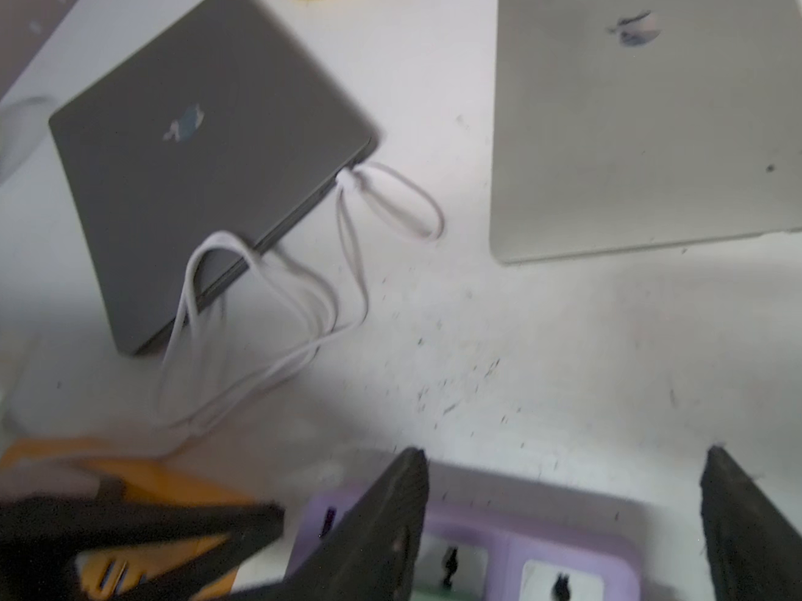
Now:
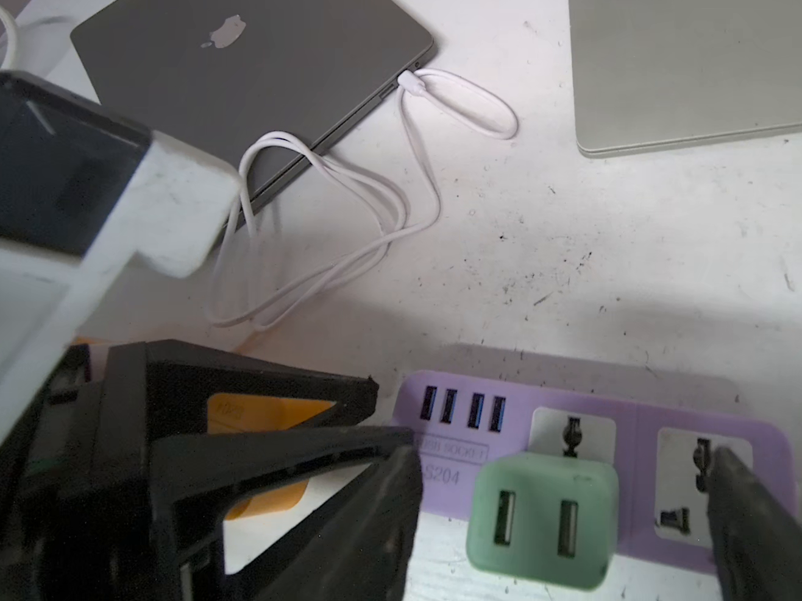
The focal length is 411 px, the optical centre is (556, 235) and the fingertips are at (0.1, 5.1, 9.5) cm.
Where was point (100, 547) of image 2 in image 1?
out of view
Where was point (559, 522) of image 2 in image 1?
out of view
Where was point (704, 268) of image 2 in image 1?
[598, 380]
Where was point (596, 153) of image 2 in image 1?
[508, 261]
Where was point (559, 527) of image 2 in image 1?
out of view
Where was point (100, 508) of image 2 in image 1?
out of view
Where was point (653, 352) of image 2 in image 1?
[546, 466]
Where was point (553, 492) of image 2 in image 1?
out of view
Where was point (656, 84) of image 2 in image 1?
[565, 192]
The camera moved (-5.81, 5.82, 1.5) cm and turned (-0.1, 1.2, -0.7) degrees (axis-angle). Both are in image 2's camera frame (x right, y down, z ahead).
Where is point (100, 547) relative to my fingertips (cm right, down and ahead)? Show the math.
Match in image 1: out of view, so can't triangulate
Estimated depth: about 8.6 cm
Right of the camera: about -9.6 cm
Down from the camera: about 6.1 cm
From the fingertips = (right, down, depth) - fingertips = (-9.6, 6.1, 8.6) - (0.1, 5.1, 9.5) = (-9.7, 1.0, -0.9) cm
Between the fingers? no
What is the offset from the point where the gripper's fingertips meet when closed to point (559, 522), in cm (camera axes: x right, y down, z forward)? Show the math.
Match in image 1: out of view, so can't triangulate
Estimated depth: about 11.7 cm
Right of the camera: about 0.1 cm
Down from the camera: about 7.6 cm
From the fingertips = (right, down, depth) - fingertips = (0.1, 7.6, 11.7) - (0.1, 5.1, 9.5) = (0.0, 2.5, 2.2) cm
Between the fingers? no
